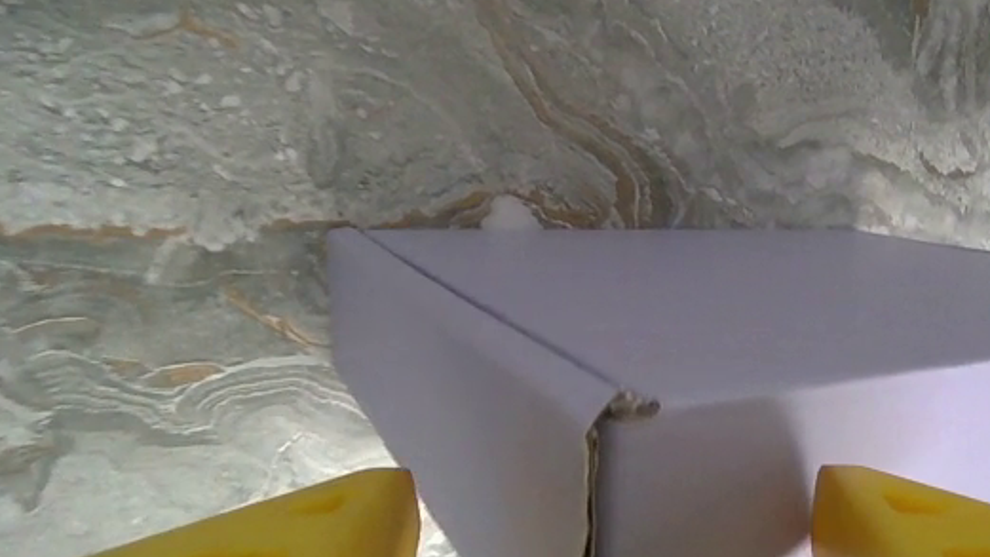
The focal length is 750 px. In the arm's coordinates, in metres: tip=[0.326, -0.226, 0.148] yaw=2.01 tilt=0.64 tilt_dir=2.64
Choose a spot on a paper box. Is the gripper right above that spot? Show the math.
Paper box: pixel (612, 407)
Where the gripper would land: (612, 509)
Error right in the image ≈ -0.006 m
Error up in the image ≈ 0.016 m
Image right, in the arm's axes = (cos(yaw), sin(yaw)) = (cos(2.01), sin(2.01)) = (-0.425, 0.905)
Image up, in the arm's axes = (-sin(yaw), cos(yaw)) = (-0.905, -0.425)
Move = error right * image right + error up * image up = -0.006 * (-0.425, 0.905) + 0.016 * (-0.905, -0.425) = (-0.012, -0.012) m
Goal = tip + move = (0.326, -0.226) + (-0.012, -0.012) = (0.314, -0.238) m
Length of the move = sqrt((-0.012)^2 + (-0.012)^2) = 0.017 m
Lined up (within 0.02 m)? 0.017 < 0.02, so yes
